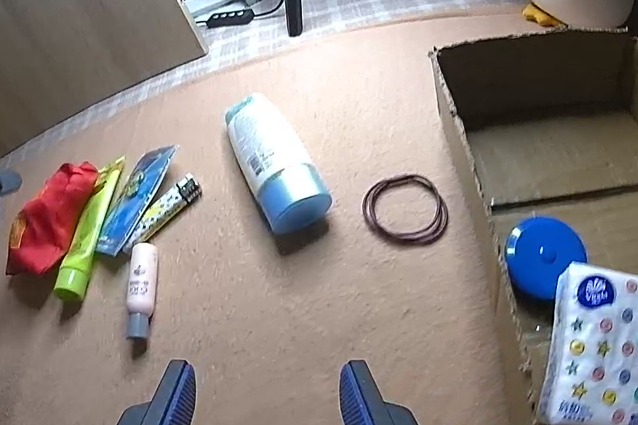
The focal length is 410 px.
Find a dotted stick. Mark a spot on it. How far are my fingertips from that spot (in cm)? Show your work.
Where the fingertips would meet: pixel (269, 379), depth ≈ 12.9 cm
Dotted stick: pixel (169, 205), depth ≈ 31.4 cm
Ahead = object depth − fingertip depth = 31.4 − 12.9 = 18.5 cm
Right of the fingertips ≈ -7.8 cm
Down from the fingertips ≈ -8.5 cm
Distance = √(ahead² + right² + down²) = √(18.5² + (-7.8)² + (-8.5)²) = 21.8 cm
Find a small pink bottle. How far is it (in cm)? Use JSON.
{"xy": [140, 287], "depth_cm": 27.7}
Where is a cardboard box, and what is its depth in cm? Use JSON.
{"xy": [455, 126], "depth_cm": 18.4}
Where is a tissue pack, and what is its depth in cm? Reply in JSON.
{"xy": [600, 350], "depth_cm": 13.0}
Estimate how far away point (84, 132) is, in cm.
45.9
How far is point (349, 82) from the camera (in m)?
0.315
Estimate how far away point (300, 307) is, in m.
0.242
